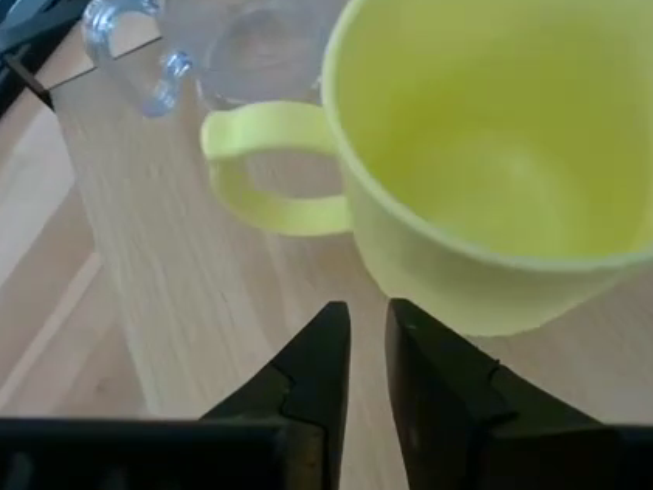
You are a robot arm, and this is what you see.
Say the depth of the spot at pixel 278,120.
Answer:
120 millimeters.
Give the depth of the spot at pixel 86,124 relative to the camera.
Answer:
224 millimeters.
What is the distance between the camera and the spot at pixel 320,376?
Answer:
71 millimeters.
